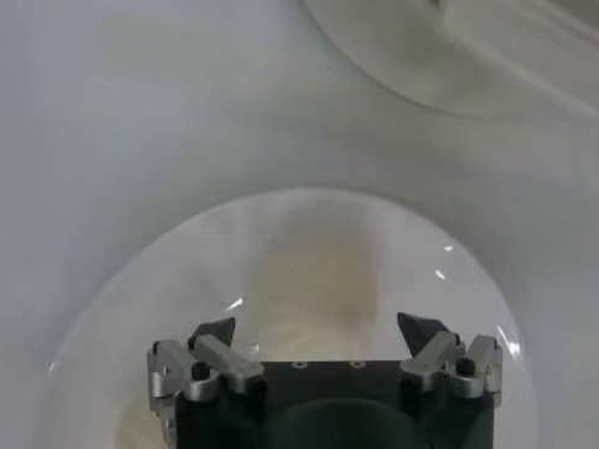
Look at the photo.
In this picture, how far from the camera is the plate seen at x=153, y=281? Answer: Roughly 22.3 centimetres from the viewpoint.
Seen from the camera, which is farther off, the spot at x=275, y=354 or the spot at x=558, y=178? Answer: The spot at x=558, y=178 sits farther back.
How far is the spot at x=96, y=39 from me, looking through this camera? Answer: About 24.0 centimetres from the camera.
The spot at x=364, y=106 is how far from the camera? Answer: 27.8 centimetres, roughly.
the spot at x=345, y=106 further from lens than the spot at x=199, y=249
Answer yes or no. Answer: Yes.
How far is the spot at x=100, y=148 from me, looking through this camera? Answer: Looks like 23.8 centimetres.
